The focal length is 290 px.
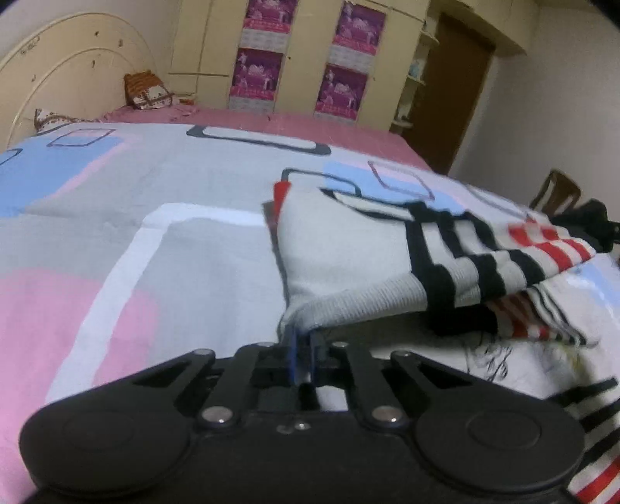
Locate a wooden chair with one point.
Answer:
[558, 190]

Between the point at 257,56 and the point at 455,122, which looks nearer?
the point at 257,56

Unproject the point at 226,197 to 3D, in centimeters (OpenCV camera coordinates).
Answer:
(-7.9, -6.7, 27.9)

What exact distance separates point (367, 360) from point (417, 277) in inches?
3.41

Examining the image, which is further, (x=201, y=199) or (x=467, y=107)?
(x=467, y=107)

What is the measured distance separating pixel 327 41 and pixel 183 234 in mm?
2433

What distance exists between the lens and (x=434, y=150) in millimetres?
3010

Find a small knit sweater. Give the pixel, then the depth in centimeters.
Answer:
(360, 252), 22.0 centimeters

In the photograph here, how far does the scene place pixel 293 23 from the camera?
1713 mm

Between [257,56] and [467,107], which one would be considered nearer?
[257,56]

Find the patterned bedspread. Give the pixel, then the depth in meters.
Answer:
[155, 240], 0.204 meters

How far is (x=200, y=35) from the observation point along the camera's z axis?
1.675 metres

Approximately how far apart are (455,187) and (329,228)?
43.0 centimetres

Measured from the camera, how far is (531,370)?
18.5 cm

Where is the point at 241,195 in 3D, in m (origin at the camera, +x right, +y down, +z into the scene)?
(-0.065, -0.071, 0.288)

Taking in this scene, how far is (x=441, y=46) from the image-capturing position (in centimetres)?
214.6

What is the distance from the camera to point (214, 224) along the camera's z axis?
0.781ft

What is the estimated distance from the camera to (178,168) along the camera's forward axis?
308 mm

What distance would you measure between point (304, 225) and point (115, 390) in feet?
0.617

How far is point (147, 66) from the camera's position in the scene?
4.636ft
